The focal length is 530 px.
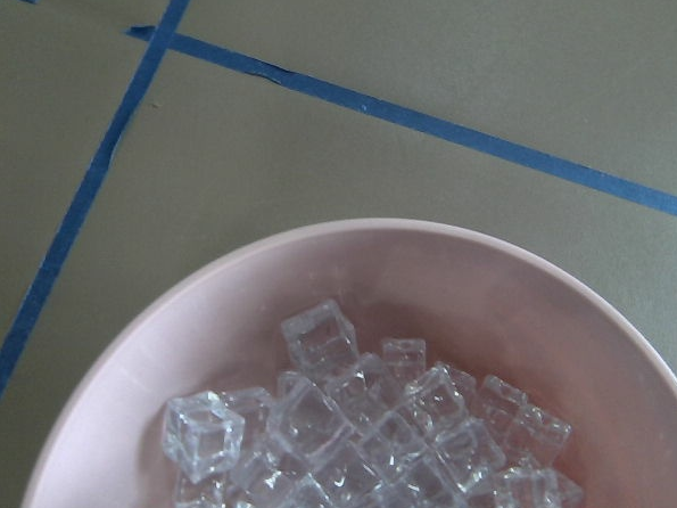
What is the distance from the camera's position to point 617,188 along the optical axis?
26.8cm

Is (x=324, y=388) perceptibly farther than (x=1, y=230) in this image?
No

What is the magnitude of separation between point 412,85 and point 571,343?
6.34 inches

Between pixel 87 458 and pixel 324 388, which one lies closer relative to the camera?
pixel 87 458

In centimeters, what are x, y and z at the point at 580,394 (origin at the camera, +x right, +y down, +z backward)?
(8.7, 5.0, -18.7)

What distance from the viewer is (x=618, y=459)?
183 millimetres

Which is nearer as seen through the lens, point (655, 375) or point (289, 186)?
point (655, 375)

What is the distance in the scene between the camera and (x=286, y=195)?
0.867ft

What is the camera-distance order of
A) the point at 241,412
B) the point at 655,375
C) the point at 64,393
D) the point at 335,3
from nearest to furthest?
the point at 655,375, the point at 241,412, the point at 64,393, the point at 335,3

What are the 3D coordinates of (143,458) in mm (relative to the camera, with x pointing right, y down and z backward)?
(-71, 75, -193)

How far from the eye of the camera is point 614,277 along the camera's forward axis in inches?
10.21

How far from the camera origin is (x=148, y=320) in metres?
0.154

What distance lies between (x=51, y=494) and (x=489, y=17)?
0.953ft

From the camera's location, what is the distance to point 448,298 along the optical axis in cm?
19.2

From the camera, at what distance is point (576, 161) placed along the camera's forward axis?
10.66 inches

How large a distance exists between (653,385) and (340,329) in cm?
11.2

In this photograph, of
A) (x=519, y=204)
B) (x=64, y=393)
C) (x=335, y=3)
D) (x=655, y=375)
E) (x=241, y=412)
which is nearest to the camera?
(x=655, y=375)

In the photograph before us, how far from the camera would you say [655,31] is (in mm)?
287

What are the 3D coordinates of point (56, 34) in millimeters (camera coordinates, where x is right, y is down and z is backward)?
(-149, -115, -279)

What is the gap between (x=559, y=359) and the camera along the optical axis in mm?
185

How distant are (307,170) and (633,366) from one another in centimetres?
16.9

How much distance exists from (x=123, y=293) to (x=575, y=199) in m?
0.229
